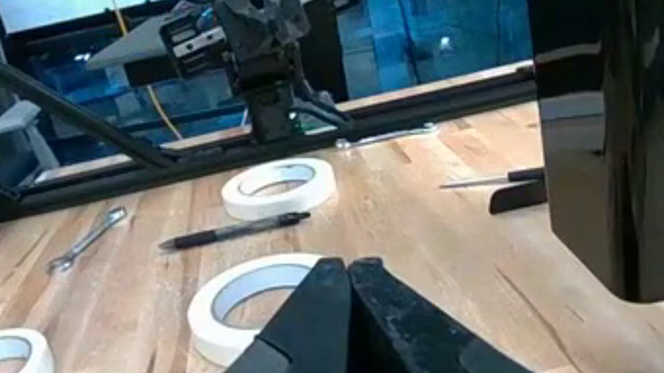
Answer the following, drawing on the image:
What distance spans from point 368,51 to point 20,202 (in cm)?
61.8

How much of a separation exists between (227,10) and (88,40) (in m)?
2.83

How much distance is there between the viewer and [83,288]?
540 mm

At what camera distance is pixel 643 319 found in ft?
1.23

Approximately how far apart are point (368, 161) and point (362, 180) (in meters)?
0.06

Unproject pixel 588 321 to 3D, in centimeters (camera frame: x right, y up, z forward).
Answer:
(14.9, -7.8, 38.0)

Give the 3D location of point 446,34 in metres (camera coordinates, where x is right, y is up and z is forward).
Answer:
(0.200, 0.271, 1.135)

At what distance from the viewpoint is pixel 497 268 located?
1.477 ft

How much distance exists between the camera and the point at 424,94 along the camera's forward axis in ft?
2.76

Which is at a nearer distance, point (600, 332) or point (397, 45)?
point (600, 332)

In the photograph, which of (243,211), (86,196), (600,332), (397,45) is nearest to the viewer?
(600,332)

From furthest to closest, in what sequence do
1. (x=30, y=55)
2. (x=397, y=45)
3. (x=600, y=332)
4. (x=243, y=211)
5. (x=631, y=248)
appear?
1. (x=30, y=55)
2. (x=397, y=45)
3. (x=243, y=211)
4. (x=600, y=332)
5. (x=631, y=248)

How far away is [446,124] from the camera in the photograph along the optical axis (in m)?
0.76

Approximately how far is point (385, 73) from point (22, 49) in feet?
8.58

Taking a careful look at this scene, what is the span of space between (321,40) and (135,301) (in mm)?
657

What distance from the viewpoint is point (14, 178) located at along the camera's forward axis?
31.74 inches

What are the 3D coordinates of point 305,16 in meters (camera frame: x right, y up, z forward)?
(-0.024, 0.151, 0.559)

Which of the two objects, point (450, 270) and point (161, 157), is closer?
point (450, 270)

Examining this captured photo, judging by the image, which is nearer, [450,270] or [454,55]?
[450,270]

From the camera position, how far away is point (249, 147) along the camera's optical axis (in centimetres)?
76.5

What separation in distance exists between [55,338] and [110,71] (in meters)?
0.70

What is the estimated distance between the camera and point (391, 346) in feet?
0.24

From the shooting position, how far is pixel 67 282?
55.9cm
